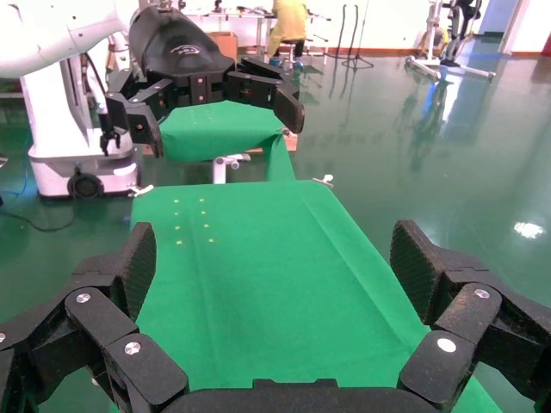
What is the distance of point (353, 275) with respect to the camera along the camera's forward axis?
2.692 feet

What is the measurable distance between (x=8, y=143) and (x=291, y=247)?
2769 millimetres

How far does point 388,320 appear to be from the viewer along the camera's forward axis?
0.72 meters

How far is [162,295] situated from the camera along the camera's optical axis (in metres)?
0.74

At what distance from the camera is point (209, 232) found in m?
0.92

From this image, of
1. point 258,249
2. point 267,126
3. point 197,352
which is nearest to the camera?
point 197,352

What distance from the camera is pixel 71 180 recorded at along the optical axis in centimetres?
199.3

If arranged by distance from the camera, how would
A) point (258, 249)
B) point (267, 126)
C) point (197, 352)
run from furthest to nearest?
point (267, 126) > point (258, 249) > point (197, 352)

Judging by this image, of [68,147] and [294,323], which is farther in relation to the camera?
[68,147]

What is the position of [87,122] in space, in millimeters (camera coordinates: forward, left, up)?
(2009, 1041, 464)

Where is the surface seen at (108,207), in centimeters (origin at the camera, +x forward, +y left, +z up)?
(202.6, 92.7, -0.8)

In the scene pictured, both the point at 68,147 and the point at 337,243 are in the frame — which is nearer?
the point at 337,243

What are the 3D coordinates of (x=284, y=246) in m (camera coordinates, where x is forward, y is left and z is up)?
(0.892, -0.020, -0.095)

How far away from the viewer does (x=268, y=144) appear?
5.263 ft

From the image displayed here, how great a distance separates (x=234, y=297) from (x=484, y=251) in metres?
1.62

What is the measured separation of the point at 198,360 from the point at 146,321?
0.14 meters

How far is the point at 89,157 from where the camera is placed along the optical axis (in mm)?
1981

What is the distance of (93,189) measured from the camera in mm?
2068

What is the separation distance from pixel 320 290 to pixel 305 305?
0.06 meters

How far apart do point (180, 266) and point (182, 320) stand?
152 millimetres

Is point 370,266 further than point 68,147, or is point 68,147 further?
point 68,147

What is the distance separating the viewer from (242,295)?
2.469 feet

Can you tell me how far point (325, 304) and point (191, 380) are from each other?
29.5 centimetres
